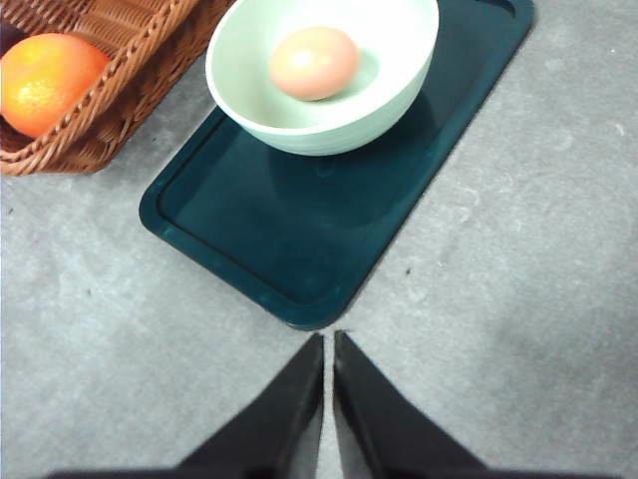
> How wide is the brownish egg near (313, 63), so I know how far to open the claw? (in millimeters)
58 mm
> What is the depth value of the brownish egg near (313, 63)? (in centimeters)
27.3 cm
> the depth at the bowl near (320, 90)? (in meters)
0.279 m
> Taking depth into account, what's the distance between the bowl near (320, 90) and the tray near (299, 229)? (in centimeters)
8.7 cm
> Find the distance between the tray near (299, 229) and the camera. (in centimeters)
27.3 cm
